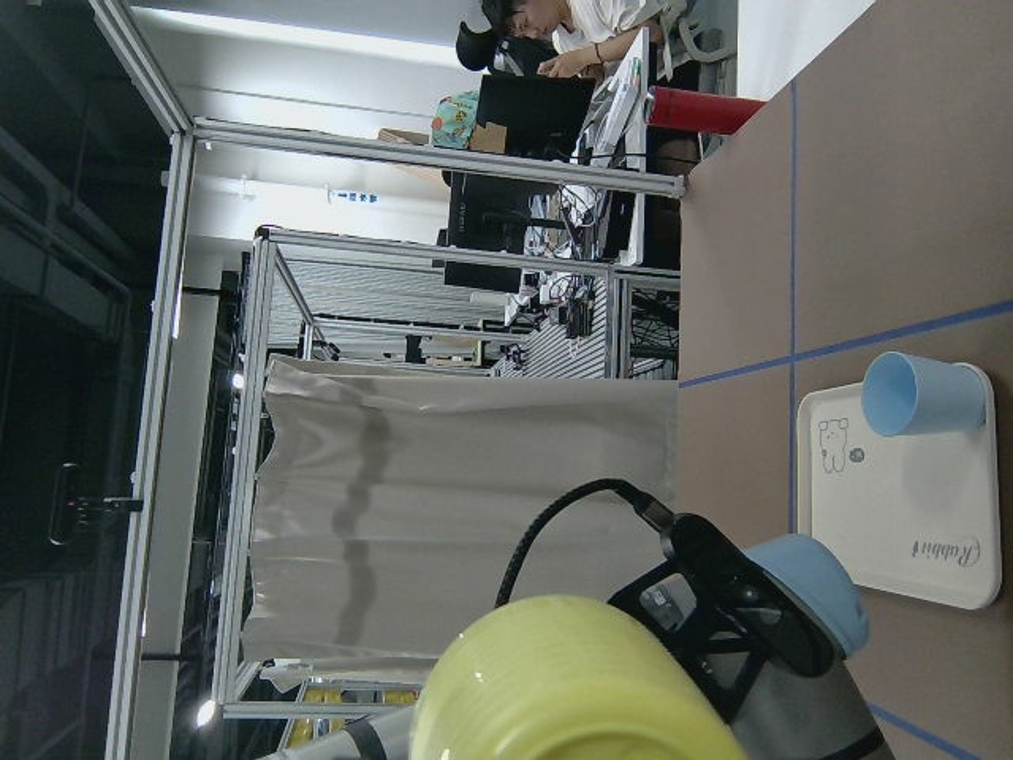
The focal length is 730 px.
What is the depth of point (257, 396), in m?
1.829
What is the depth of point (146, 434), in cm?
120.6
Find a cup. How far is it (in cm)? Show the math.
Location: (912, 395)
Edge pixels: (923, 358), (923, 433)
Size in pixels = 433 - 358 = 75 px
True size ≈ 6.5 cm
Distance = focal length * true size / size in pixels = 730 * 6.5 / 75 = 63.3 cm
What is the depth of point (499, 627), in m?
0.283
